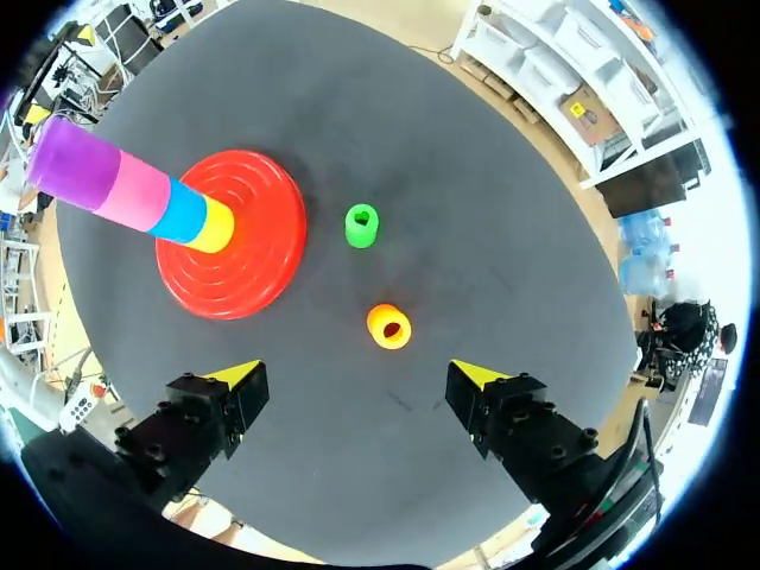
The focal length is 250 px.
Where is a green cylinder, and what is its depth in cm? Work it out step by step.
Location: (359, 225)
Edge pixels: (344, 226), (378, 226)
Apparent span = 378 - 344 = 34 px
Actual span ≈ 2.4 cm
Depth = focal length × actual span / apparent span = 250 × 2.4 / 34 = 17.6 cm
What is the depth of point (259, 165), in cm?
20.8
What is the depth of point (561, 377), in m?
0.235
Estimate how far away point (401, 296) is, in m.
0.231
